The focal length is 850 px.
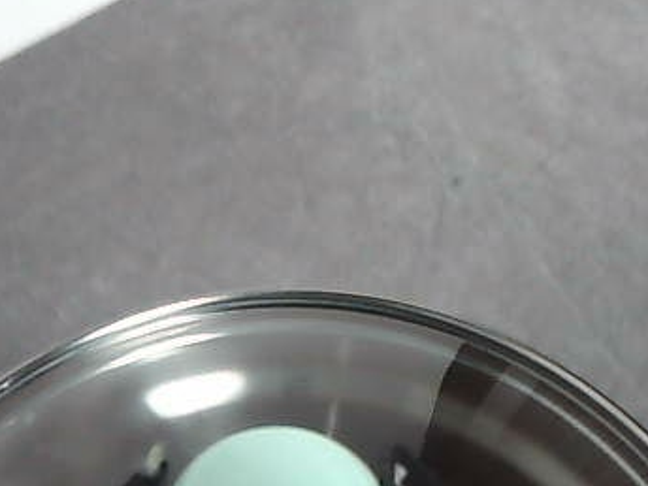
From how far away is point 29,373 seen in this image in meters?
0.173

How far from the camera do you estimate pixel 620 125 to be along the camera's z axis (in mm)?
499

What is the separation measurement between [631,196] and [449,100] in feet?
0.393

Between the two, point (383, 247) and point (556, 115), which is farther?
point (556, 115)

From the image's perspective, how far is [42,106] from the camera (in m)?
0.502

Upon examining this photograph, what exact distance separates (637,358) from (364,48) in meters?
0.271

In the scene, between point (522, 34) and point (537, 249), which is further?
point (522, 34)

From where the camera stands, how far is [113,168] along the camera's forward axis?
18.20 inches

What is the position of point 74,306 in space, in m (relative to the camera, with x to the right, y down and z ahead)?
(-0.115, 0.029, 0.389)

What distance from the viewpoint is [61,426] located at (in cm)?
17.5

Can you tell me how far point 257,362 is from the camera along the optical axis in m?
0.192

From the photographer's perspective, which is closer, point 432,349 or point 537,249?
point 432,349

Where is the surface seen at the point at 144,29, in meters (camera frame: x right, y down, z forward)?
(-0.119, -0.142, 0.569)

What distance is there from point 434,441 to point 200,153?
31.7 centimetres

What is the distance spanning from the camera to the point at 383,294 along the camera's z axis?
1.315 feet

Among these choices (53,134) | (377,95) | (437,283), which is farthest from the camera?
(377,95)

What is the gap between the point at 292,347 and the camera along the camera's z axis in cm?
19.3

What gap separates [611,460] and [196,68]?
1.375ft

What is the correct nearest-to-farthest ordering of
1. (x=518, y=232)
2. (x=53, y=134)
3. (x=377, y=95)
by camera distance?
(x=518, y=232) → (x=53, y=134) → (x=377, y=95)

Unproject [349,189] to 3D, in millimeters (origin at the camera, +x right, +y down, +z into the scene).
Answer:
(13, -28, 455)

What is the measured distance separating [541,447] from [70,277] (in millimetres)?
281

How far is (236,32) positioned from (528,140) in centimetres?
20.5

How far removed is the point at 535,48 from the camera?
55.6cm
